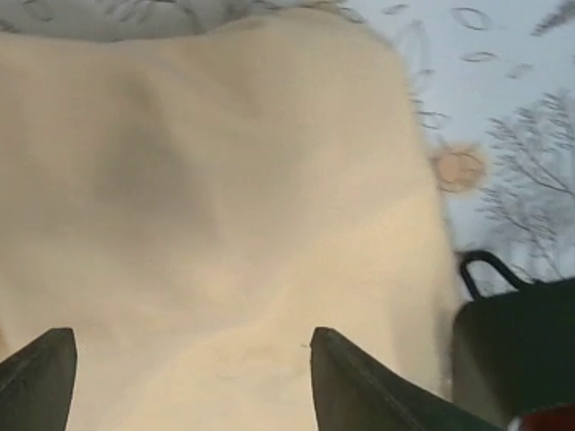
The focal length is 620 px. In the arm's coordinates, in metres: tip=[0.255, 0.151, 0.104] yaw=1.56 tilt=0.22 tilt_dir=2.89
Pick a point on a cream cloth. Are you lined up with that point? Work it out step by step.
Cream cloth: pixel (190, 202)
Spot straight below the gripper: (184, 222)
Gap right in the picture ≈ 0.002 m
Gap up in the picture ≈ 0.007 m
Picture right, in the arm's axes = (cos(yaw), sin(yaw)) = (cos(1.56), sin(1.56)) = (0.011, 1.000)
Picture up, in the arm's axes = (-sin(yaw), cos(yaw)) = (-1.000, 0.011)
Move = gap right × picture right + gap up × picture up = 0.002 × (0.011, 1.000) + 0.007 × (-1.000, 0.011) = (-0.007, 0.002) m
New position = tip + move = (0.255, 0.151) + (-0.007, 0.002) = (0.248, 0.153) m
Distance to move = √((-0.007)² + 0.002²) = 0.007 m
Lined up (within 0.02 m)? 0.007 < 0.02, so yes
